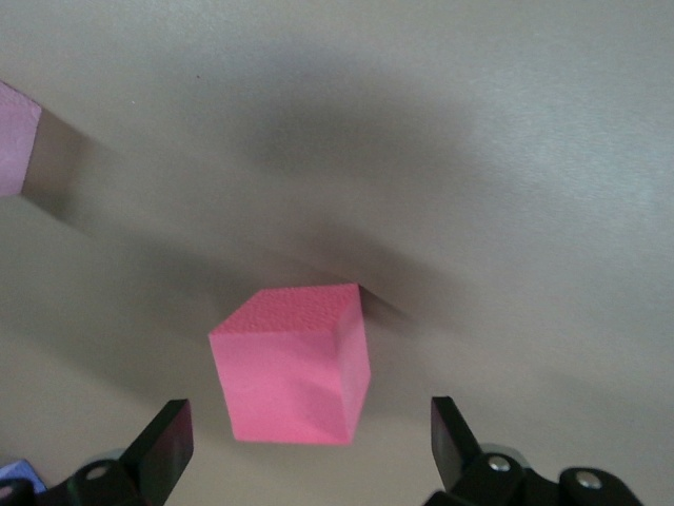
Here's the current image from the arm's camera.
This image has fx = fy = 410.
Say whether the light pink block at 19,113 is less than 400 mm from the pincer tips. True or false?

True

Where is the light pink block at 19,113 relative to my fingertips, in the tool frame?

175 mm left, 133 mm up and 89 mm forward

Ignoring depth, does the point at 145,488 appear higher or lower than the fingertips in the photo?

Lower

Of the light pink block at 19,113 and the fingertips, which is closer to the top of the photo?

The light pink block at 19,113

